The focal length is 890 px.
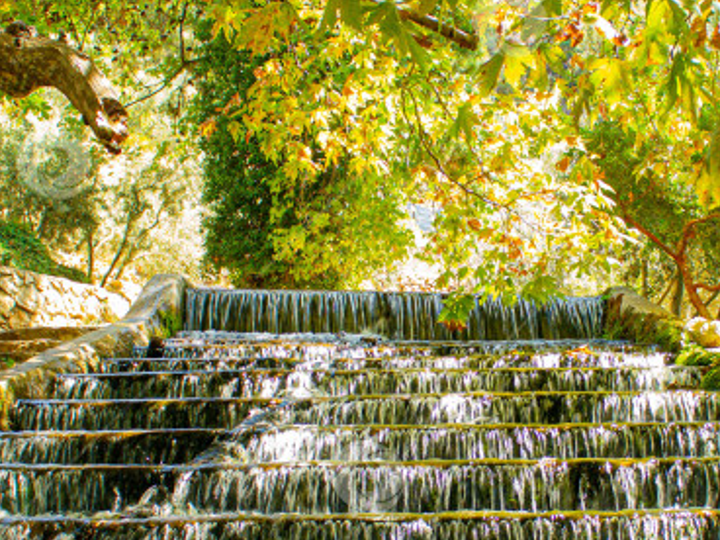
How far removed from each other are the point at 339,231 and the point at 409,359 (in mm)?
6848

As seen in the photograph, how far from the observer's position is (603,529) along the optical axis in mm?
4690

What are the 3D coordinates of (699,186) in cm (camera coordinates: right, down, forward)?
(74, -18, 189)

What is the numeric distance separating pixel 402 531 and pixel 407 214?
414 inches

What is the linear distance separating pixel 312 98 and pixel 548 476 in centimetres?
299

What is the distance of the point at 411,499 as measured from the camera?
562cm

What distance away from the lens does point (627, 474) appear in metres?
5.50

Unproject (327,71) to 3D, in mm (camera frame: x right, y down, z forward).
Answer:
(-220, -1511, 7123)

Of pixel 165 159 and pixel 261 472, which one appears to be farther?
pixel 165 159

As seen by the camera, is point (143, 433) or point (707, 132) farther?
point (143, 433)

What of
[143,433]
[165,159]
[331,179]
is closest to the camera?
[143,433]

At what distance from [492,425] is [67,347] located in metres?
5.14

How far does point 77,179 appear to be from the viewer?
2391cm

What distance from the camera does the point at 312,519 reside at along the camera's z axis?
4.91m

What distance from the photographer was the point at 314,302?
1331 centimetres

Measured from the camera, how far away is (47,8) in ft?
34.9

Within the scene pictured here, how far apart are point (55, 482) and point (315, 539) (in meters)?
2.14

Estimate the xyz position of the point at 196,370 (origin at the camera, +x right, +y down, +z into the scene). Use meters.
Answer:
(-1.59, 1.02, 9.07)

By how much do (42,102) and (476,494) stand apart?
11305 mm

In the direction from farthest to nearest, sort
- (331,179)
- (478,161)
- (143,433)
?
(331,179) > (143,433) > (478,161)

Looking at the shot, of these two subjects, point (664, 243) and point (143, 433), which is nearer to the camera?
point (143, 433)

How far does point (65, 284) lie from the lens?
16.0m

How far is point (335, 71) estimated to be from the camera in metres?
7.61
